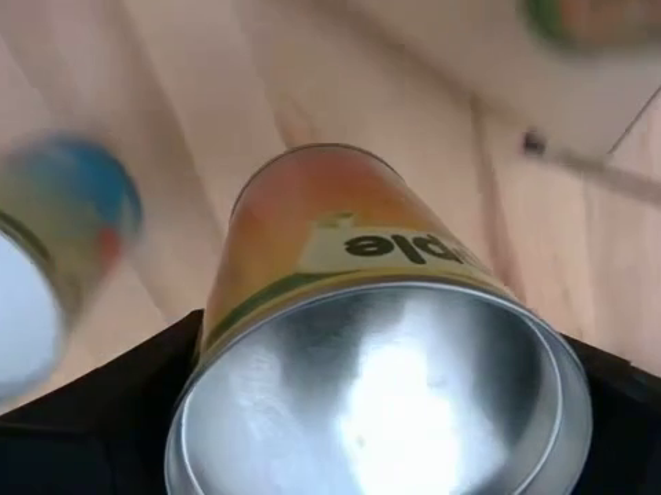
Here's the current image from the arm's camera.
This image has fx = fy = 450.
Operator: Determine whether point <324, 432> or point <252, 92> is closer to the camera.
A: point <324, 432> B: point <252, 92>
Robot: A
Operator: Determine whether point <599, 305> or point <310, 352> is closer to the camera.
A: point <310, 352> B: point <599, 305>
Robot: A
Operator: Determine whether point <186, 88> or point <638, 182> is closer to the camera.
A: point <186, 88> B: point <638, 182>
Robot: A
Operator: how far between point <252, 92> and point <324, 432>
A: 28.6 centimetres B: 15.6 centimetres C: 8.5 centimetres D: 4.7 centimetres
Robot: B
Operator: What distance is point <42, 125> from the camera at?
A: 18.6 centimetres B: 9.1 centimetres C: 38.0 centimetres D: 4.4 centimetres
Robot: A
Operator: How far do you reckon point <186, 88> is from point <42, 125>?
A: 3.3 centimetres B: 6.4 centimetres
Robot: B
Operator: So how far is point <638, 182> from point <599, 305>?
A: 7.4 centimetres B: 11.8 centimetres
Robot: A
